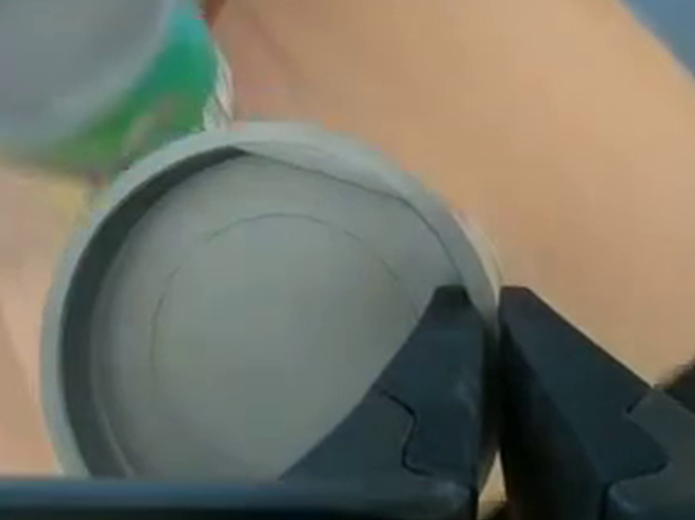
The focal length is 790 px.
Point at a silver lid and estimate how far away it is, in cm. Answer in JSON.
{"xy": [251, 307], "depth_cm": 11.7}
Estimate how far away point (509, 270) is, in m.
0.229
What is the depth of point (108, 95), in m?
0.166
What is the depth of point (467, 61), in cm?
25.7
